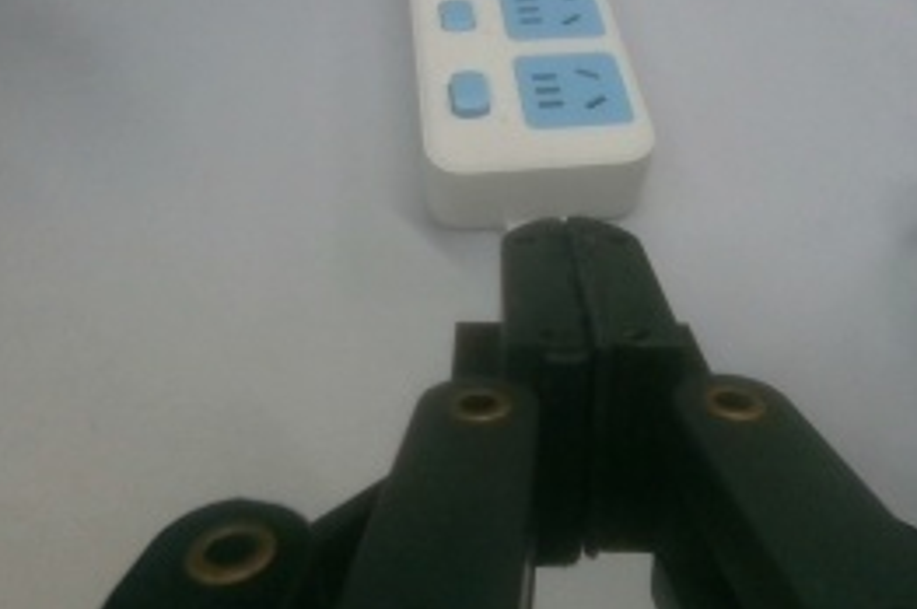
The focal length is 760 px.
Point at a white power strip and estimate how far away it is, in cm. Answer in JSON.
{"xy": [537, 120], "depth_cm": 23.3}
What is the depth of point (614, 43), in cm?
25.5
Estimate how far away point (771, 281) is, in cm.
23.6
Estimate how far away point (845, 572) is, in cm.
5.4
